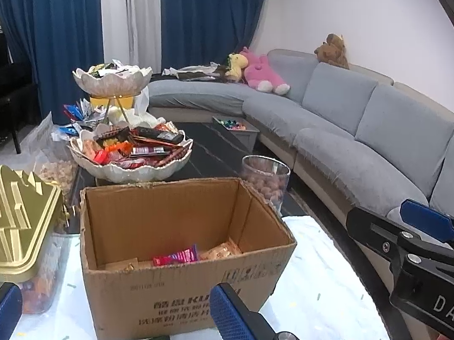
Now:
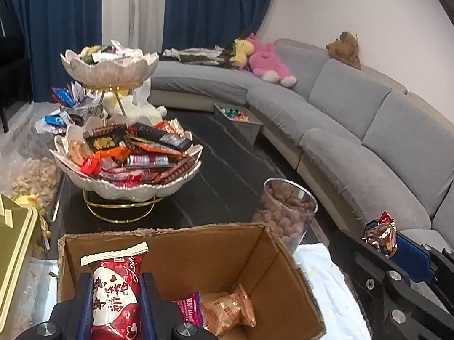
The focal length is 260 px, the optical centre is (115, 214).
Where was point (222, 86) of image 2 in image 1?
[219, 99]
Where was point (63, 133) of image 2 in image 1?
[77, 136]
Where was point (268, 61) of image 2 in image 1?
[262, 72]
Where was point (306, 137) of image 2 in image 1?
[298, 137]
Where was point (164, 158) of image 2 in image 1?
[160, 148]
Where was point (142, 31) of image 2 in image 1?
[142, 52]
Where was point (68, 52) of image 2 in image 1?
[78, 70]
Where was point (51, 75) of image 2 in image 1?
[58, 99]
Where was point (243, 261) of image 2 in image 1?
[228, 215]
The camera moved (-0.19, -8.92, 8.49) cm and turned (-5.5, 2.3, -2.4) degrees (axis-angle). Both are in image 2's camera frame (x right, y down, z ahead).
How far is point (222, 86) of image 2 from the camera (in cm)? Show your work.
Same point in image 1: (219, 99)
Lens distortion: too large to triangulate
Depth ~ 155.0 cm
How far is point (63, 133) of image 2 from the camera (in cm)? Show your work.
Same point in image 1: (77, 136)
Lens distortion: too large to triangulate
Depth ~ 62.9 cm
